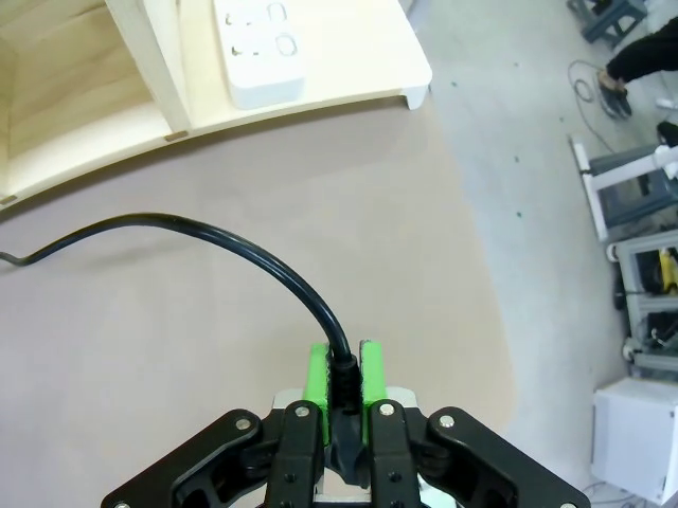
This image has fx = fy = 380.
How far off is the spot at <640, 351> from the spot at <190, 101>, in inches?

76.9

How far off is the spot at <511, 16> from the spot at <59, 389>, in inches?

90.5

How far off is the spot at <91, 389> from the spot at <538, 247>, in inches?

62.6

